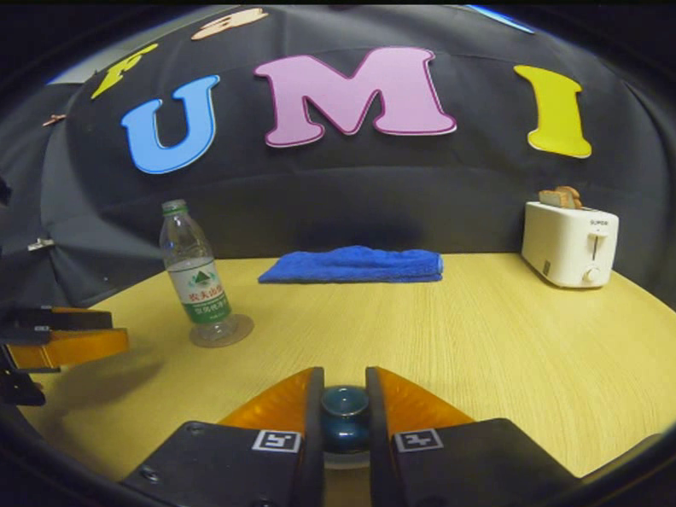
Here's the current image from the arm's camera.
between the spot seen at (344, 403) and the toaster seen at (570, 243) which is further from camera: The toaster.
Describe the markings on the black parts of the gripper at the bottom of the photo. Each side has a small square black-and-white marker on it.
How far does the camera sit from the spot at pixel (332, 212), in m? 0.629 meters.
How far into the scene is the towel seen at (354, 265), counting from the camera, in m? 0.593 meters.
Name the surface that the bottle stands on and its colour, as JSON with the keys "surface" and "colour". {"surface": "wooden table", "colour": "light yellow-brown"}
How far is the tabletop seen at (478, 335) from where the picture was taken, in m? 0.317 meters.
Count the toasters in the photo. One toaster.
